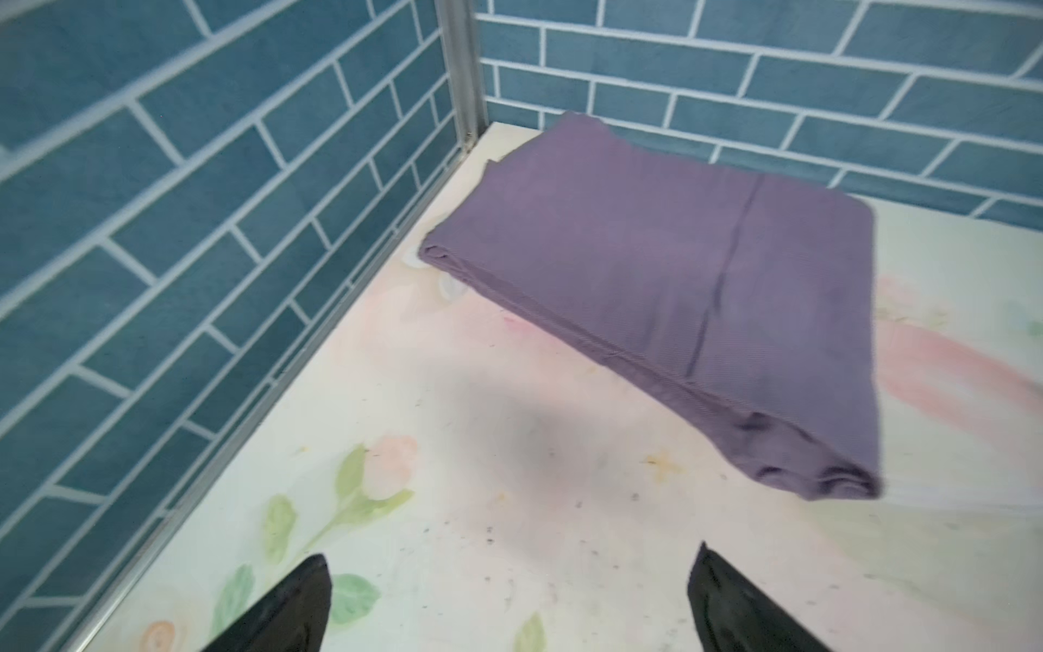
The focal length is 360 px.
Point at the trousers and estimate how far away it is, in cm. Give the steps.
Location: (676, 281)
Edge pixels: (517, 149), (872, 383)
Size in pixels = sqrt((872 - 517)**2 + (383 - 149)**2) = 425 px
True size ~ 39.0 cm
Distance = focal length * true size / size in pixels = 360 * 39.0 / 425 = 33.0 cm
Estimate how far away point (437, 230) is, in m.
0.34
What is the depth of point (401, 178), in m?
0.44
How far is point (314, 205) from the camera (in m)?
0.34
